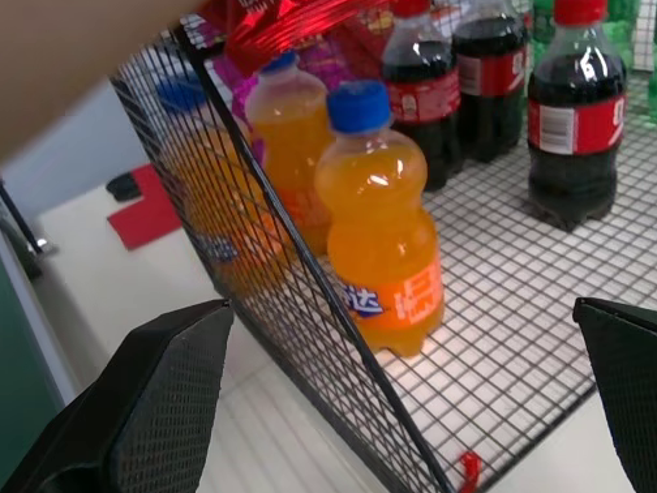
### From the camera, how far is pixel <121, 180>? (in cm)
57.0 centimeters

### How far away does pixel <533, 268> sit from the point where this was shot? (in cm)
33.3 centimeters

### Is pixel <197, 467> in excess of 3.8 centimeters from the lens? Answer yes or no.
Yes

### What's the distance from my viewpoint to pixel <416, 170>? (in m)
0.242 meters

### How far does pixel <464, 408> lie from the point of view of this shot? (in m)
0.267 meters

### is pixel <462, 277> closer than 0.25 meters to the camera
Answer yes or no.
No

